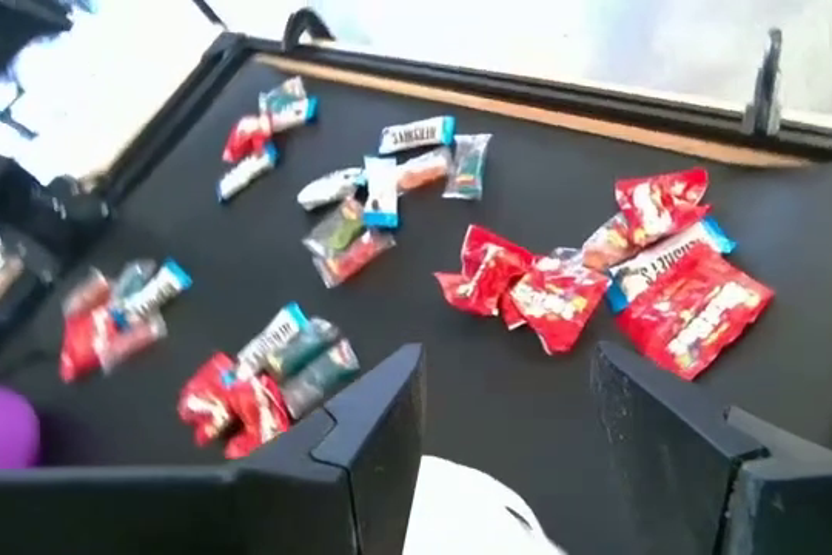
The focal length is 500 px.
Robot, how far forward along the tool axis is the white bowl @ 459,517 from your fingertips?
11.1 cm
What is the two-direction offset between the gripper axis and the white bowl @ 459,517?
Left 1.6 cm, then down 16.2 cm
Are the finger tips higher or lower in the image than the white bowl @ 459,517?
Higher
